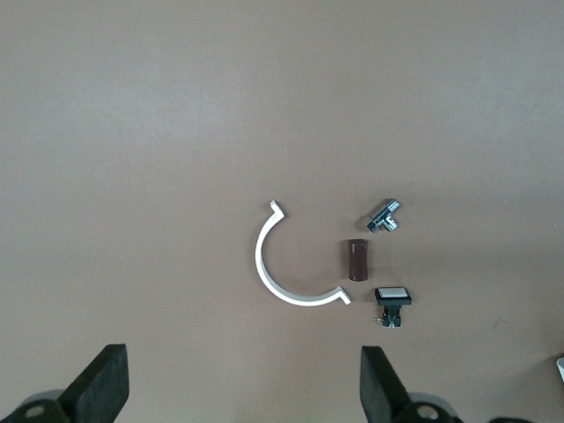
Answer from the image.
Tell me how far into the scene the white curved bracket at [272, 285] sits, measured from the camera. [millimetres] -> 628 mm
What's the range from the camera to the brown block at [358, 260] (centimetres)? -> 61.5 cm
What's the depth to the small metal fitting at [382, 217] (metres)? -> 0.608 m
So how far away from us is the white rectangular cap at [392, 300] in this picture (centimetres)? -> 61.5 cm
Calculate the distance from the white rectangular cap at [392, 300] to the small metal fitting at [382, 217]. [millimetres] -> 131 mm
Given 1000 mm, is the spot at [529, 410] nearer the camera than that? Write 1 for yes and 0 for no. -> 1
